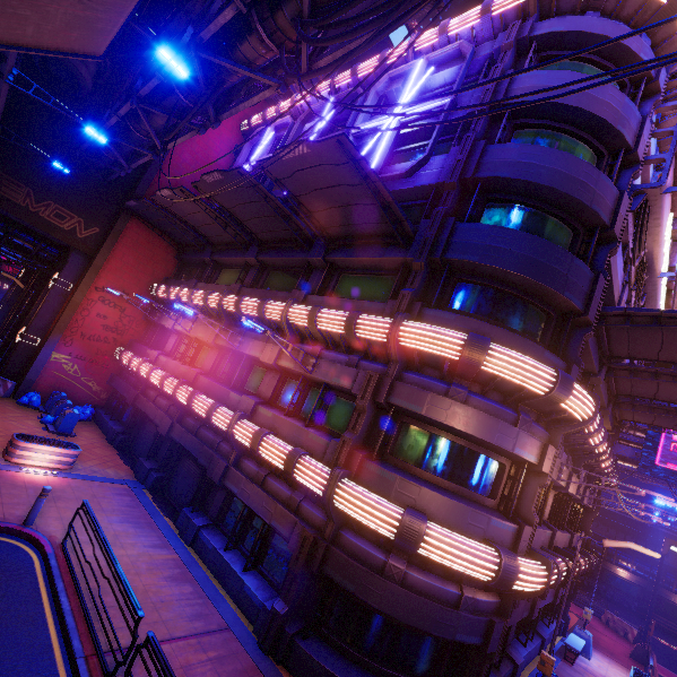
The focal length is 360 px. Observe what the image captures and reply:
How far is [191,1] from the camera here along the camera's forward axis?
47.1 ft

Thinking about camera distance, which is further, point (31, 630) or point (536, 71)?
point (536, 71)

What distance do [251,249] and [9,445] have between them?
12.6 m

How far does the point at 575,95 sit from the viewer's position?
1150 centimetres

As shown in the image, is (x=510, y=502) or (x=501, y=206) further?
(x=501, y=206)

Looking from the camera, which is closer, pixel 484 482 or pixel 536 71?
pixel 484 482

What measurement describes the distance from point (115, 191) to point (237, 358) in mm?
16334

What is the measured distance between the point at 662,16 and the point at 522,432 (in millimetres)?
14617

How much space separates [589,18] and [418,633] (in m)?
19.4

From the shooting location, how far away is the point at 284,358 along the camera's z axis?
13.7 meters

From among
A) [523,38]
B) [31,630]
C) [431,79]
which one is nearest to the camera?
[31,630]

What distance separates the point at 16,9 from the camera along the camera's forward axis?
5.59 m

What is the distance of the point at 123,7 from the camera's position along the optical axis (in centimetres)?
594

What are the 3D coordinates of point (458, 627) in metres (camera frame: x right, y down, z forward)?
(2.89, 6.99, 8.57)

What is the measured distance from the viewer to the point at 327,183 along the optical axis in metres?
11.6

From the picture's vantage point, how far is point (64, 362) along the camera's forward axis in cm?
2161

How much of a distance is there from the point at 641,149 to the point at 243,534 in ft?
60.3

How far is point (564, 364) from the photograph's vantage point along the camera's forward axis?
1034cm

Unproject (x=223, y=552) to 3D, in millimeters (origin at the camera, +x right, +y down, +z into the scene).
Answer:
(-3757, 6972, 11662)

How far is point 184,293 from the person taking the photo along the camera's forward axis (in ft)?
67.3

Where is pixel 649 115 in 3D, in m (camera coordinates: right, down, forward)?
(10.73, -7.67, 12.60)

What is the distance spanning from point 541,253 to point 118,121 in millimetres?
18929

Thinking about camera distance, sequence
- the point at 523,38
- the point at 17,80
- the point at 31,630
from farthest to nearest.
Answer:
the point at 17,80, the point at 523,38, the point at 31,630
